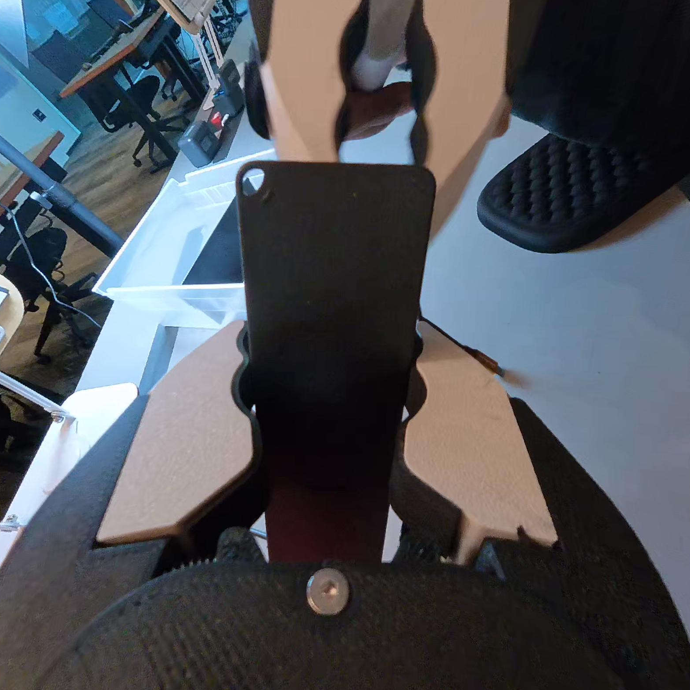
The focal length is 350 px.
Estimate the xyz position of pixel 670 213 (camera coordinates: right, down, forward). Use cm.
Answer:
(26.5, -10.8, 30.3)

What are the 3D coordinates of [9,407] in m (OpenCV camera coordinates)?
(-1.816, 0.337, 1.825)

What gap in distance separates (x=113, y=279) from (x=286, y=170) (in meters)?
0.48

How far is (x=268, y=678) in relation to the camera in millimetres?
41

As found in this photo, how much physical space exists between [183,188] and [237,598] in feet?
1.99

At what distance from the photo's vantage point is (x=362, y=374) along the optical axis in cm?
10.1

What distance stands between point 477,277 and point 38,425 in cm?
232.1

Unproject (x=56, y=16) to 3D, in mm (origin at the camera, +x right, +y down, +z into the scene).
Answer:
(-3101, -3520, 3699)

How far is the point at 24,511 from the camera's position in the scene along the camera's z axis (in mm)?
419

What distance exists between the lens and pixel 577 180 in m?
0.33

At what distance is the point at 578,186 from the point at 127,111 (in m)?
3.56

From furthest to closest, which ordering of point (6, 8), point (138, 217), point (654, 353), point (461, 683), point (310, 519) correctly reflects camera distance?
point (138, 217) → point (6, 8) → point (654, 353) → point (310, 519) → point (461, 683)

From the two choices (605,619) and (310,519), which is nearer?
(605,619)

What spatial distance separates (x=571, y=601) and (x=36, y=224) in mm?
2862

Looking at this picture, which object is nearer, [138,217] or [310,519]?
[310,519]

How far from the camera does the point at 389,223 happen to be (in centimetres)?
8.5

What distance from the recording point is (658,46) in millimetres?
245

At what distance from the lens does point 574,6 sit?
22.3 cm

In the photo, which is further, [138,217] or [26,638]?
[138,217]

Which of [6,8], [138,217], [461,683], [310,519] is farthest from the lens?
[138,217]

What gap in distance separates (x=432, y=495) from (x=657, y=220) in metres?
0.36

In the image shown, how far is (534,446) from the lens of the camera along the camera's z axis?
79mm

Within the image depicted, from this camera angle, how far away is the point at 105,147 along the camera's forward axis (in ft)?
14.13
